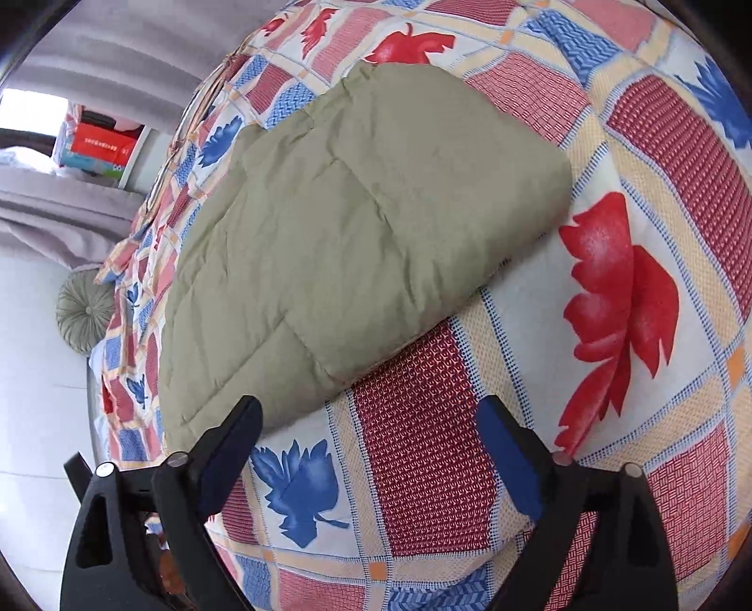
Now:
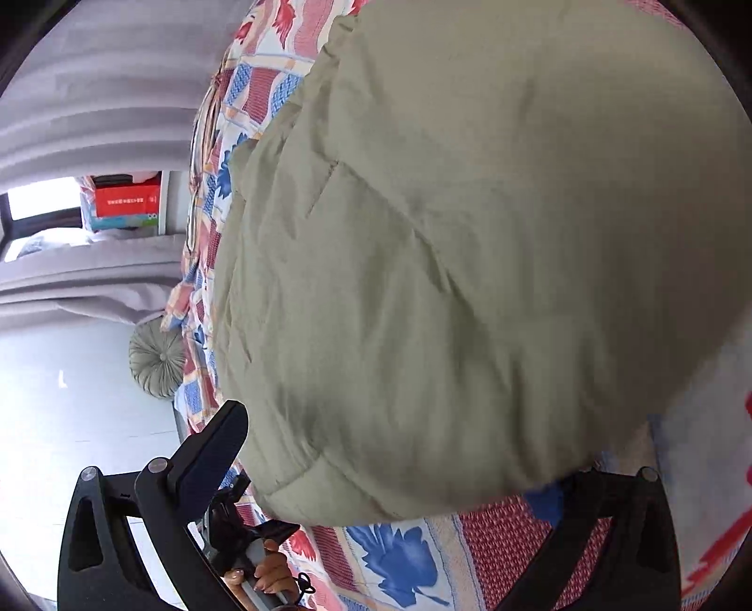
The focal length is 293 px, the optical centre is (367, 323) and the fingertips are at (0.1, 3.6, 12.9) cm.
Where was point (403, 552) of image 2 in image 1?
[307, 475]
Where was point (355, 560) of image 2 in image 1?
[258, 503]
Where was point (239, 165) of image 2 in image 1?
[246, 141]
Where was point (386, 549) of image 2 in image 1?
[291, 477]
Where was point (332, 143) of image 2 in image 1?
[339, 150]
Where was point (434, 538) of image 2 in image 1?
[338, 447]
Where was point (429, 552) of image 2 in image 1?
[332, 466]
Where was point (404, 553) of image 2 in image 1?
[308, 475]
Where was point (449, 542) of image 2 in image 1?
[350, 448]
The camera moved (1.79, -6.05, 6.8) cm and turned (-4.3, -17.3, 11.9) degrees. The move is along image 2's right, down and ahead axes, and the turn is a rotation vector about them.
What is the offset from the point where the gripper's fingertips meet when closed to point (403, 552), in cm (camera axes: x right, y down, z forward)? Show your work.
Match in image 1: (307, 475)
Lens distortion: too large to triangulate
Depth by eye ≈ 17.4 cm
Right of the camera ≈ 2.8 cm
Down from the camera ≈ 17.9 cm
From the fingertips = (right, down, depth) - fingertips = (2.8, 17.9, 17.4) - (0.1, 3.6, 12.9) = (2.7, 14.3, 4.5) cm
Would closing now pinch that exact spot? no
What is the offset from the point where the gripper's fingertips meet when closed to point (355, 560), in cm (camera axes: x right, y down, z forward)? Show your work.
Match in image 1: (258, 503)
Lens distortion: too large to triangulate
Depth by eye ≈ 24.0 cm
Right of the camera ≈ -1.3 cm
Down from the camera ≈ 25.8 cm
From the fingertips = (right, down, depth) - fingertips = (-1.3, 25.8, 24.0) - (0.1, 3.6, 12.9) = (-1.4, 22.2, 11.1) cm
Would closing now pinch that exact spot? no
